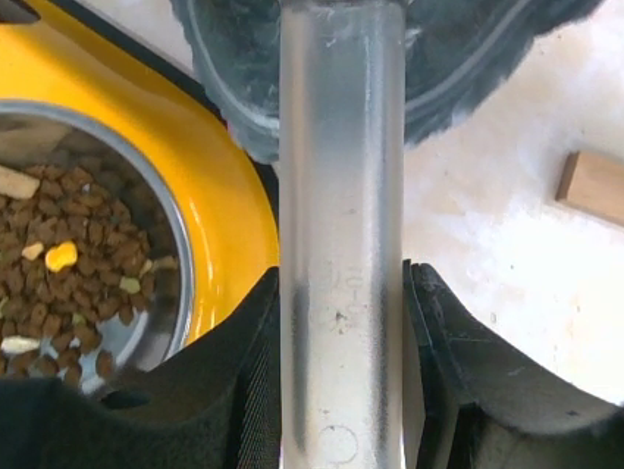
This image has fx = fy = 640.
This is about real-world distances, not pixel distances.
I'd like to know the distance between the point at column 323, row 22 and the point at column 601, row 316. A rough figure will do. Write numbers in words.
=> Twenty-three centimetres.
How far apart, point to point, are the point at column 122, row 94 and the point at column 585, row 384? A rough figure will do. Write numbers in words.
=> Twenty-four centimetres.
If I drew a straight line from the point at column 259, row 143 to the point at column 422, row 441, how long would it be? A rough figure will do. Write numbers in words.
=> Thirteen centimetres.
